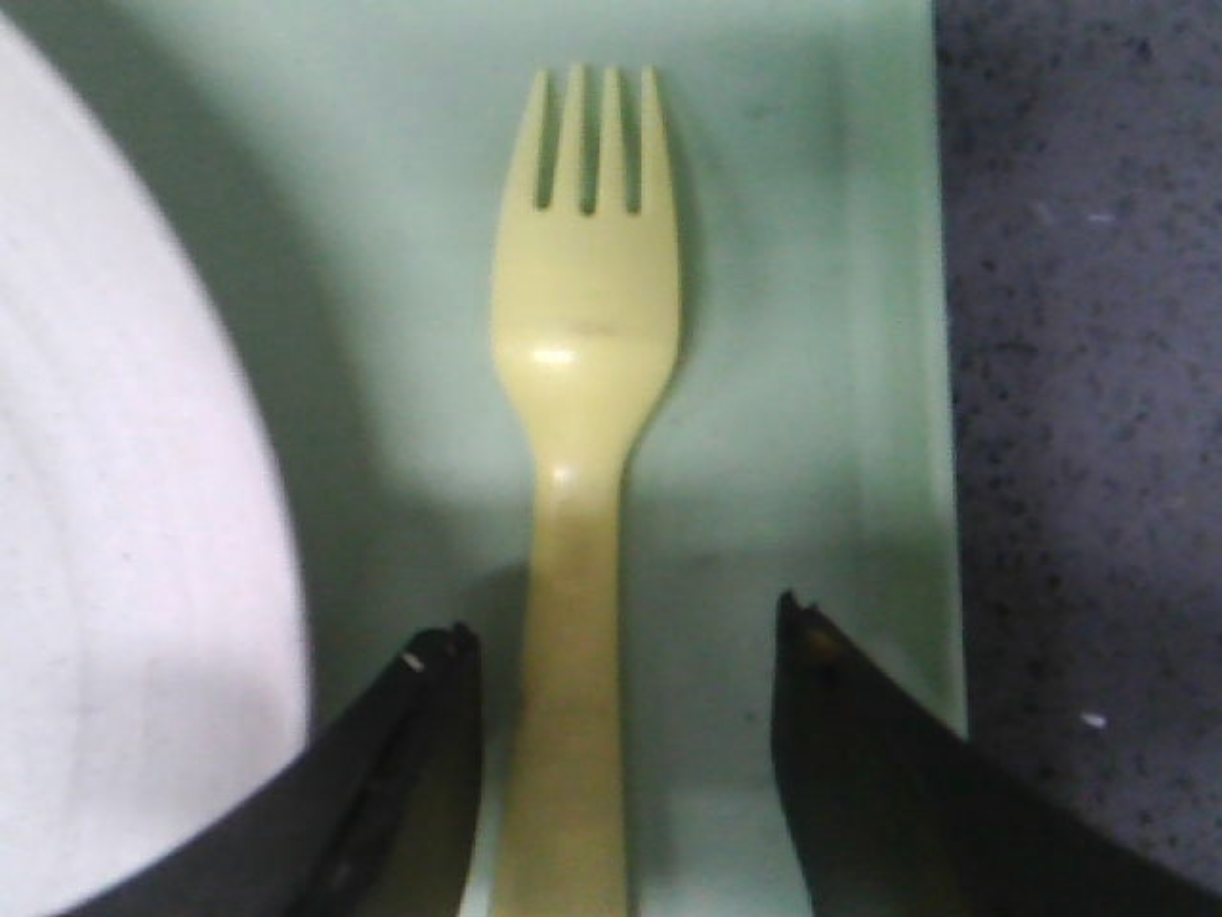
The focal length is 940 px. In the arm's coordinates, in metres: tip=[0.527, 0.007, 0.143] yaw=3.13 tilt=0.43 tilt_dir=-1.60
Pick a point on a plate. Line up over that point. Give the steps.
Plate: at (155, 696)
Going straight down, the gripper lands at: (627, 678)
Offset right in the picture ≈ -0.061 m
Offset up in the picture ≈ 0.000 m
Picture right, in the arm's axes = (cos(yaw), sin(yaw)) = (cos(3.13), sin(3.13)) = (-1.000, 0.012)
Picture up, in the arm's axes = (-sin(yaw), cos(yaw)) = (-0.012, -1.000)
Move = offset right · picture right + offset up · picture up = -0.061 · (-1.000, 0.012) + 0.000 · (-0.012, -1.000) = (0.061, -0.001) m
Goal = tip + move = (0.527, 0.007) + (0.061, -0.001) = (0.588, 0.006) m
Distance to move = √(0.061² + (-0.001)²) = 0.061 m
Lined up to begin with (within 0.02 m)? 0.061 ≥ 0.02, so no
